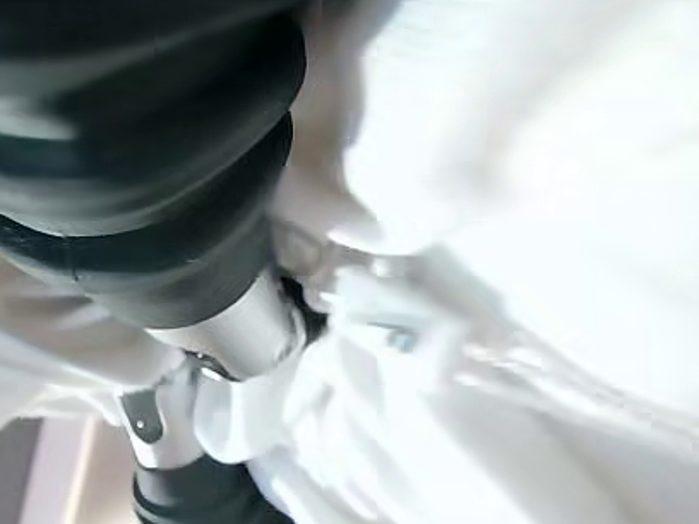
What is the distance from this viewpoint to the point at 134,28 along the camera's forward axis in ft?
0.145

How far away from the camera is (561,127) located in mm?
82

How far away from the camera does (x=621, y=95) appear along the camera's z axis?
0.253ft

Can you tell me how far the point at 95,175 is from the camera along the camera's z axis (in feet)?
0.230

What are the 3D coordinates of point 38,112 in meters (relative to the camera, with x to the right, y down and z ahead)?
(-0.037, -0.017, 0.066)

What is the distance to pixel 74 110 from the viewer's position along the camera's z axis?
0.220 ft

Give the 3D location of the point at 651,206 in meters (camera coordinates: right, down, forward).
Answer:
(0.046, -0.008, 0.083)

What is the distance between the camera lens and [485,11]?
0.078 m

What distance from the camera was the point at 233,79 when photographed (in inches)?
2.98

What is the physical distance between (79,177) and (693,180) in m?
0.084

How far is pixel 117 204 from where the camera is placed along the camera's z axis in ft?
0.232

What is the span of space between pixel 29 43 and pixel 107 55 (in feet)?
0.041

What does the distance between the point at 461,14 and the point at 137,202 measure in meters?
0.051

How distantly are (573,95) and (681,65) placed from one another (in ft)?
0.043

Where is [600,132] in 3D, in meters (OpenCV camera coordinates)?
(0.036, -0.018, 0.081)

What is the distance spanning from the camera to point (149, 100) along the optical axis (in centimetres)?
7.1

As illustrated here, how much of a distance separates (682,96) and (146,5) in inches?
2.62
